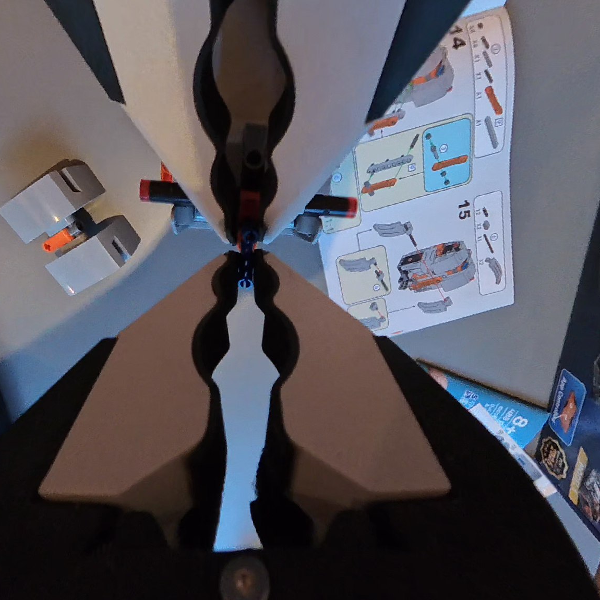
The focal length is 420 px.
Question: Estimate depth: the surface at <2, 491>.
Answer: 60 millimetres

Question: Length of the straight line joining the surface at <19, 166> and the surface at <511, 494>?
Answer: 274 millimetres

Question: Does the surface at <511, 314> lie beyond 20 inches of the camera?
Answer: Nope

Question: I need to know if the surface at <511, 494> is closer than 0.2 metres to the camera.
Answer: Yep

